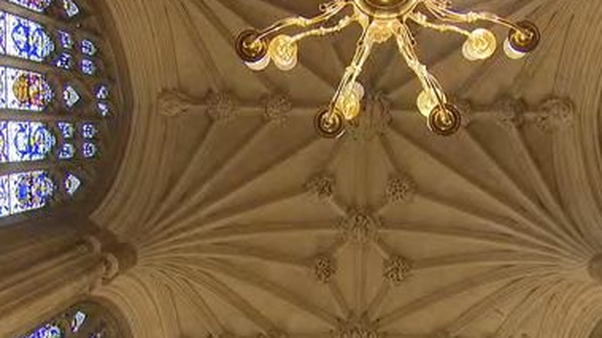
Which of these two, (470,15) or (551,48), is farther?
(551,48)

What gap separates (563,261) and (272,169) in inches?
200

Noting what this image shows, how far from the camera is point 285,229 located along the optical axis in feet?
47.1

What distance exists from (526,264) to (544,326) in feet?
4.09

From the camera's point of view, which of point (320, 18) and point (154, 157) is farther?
point (154, 157)

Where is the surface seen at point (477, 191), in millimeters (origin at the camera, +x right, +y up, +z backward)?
(2992, -376, -13715)

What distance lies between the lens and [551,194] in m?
12.9

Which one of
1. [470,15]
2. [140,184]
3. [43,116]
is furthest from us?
[140,184]

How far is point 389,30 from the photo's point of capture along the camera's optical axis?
7151mm

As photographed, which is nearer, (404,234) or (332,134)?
(332,134)

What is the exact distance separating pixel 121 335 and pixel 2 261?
185 inches

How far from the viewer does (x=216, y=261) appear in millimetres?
14269

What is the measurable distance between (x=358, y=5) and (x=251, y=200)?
760 cm

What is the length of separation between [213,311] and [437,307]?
4047 millimetres

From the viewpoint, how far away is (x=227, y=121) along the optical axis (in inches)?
551

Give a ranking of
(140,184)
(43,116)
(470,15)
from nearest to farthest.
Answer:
(470,15) → (43,116) → (140,184)

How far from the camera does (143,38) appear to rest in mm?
13034

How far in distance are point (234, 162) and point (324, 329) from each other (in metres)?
3.60

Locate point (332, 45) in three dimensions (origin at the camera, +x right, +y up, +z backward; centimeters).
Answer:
(54, 203, -1369)

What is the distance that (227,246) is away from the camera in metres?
14.3

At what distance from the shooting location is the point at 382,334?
1477 centimetres

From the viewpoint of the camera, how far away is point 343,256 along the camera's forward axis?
48.2 ft

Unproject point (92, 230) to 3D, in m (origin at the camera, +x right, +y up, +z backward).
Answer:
(-2.94, -0.89, -11.81)
